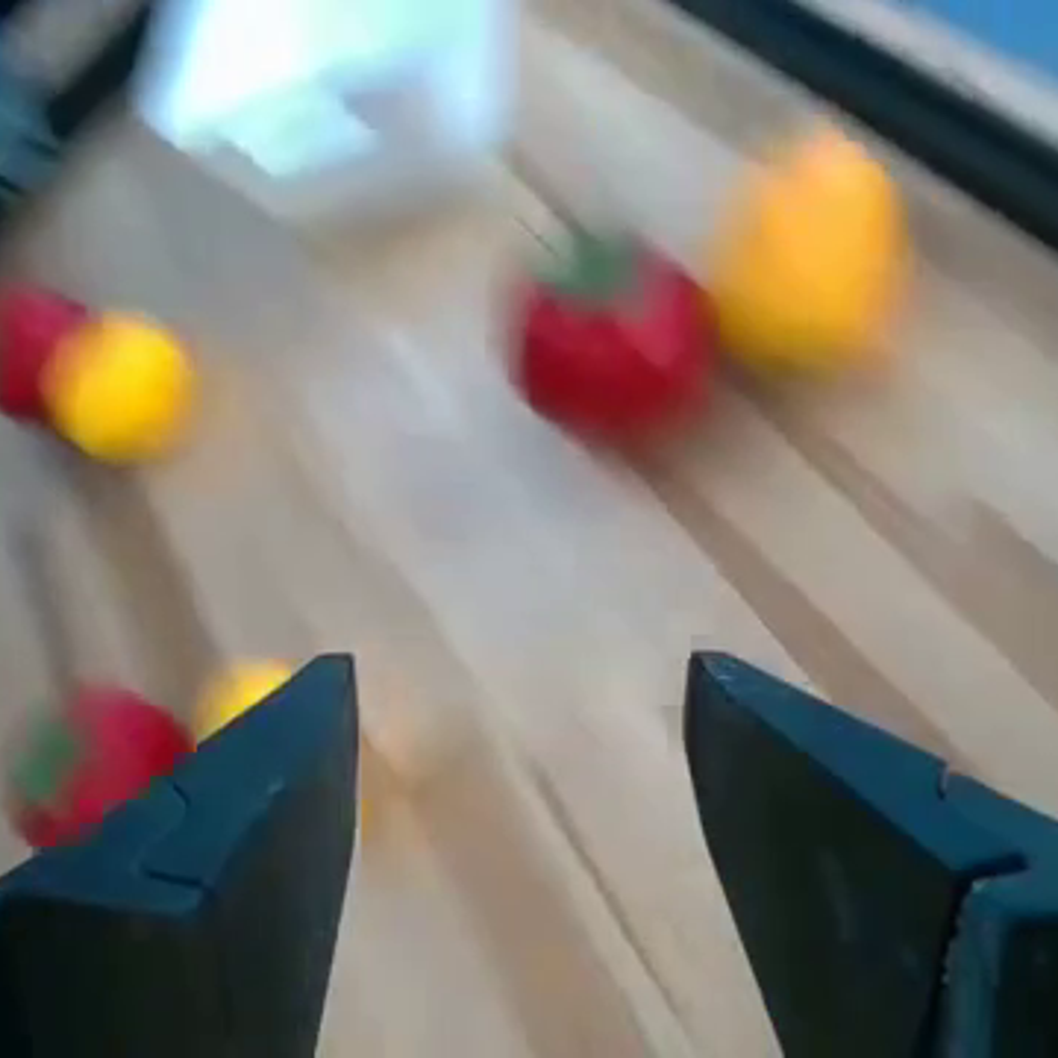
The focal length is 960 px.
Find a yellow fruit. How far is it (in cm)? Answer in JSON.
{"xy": [121, 380], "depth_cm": 43.6}
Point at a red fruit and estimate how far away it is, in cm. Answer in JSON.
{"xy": [612, 368], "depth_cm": 29.1}
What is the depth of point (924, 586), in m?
0.278
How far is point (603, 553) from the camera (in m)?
0.332
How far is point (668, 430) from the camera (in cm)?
33.6
